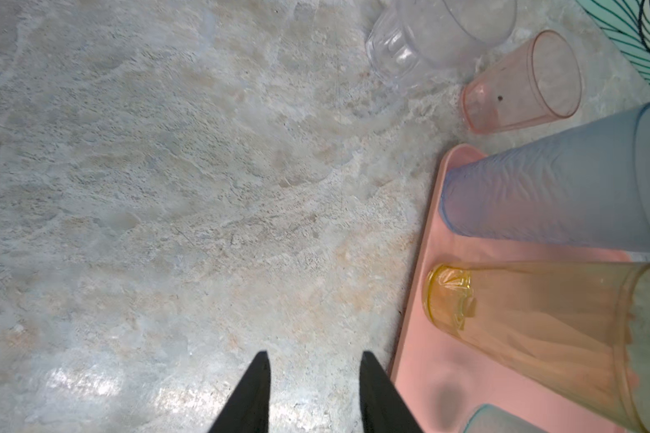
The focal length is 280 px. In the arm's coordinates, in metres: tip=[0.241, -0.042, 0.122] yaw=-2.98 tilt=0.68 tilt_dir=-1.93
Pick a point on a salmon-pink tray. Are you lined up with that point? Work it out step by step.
Salmon-pink tray: pixel (446, 378)
Where the gripper would land if lowered vertically: (250, 297)
Offset right in the picture ≈ 0.187 m
Offset up in the picture ≈ -0.083 m
Picture right, in the arm's axes = (cos(yaw), sin(yaw)) = (cos(-2.98), sin(-2.98)) = (-0.987, -0.161)
Picture up, in the arm's axes = (-sin(yaw), cos(yaw)) = (0.161, -0.987)
Move = offset right * picture right + offset up * picture up = 0.187 * (-0.987, -0.161) + (-0.083) * (0.161, -0.987) = (-0.198, 0.052) m
Target = tip + move = (0.241, -0.042) + (-0.198, 0.052) = (0.043, 0.010) m
Distance to move = sqrt((-0.198)^2 + 0.052^2) = 0.205 m
Lined up (within 0.02 m)? 0.205 >= 0.02, so no
